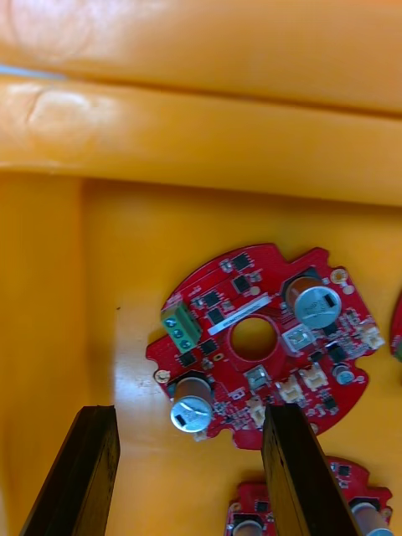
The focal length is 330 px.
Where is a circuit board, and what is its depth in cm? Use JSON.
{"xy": [324, 374], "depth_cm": 13.6}
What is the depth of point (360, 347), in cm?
13.4
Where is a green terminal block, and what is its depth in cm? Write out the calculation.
Pixel: (177, 322)
Opposite edges: (168, 307), (194, 346)
Apparent size = √((194 - 168)² + (346 - 307)²) = 47 px
True size ≈ 1.8 cm
Distance from the camera = focal length × true size / apparent size = 330 × 1.8 / 47 = 12.6 cm
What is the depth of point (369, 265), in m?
0.136
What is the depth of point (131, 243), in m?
0.129
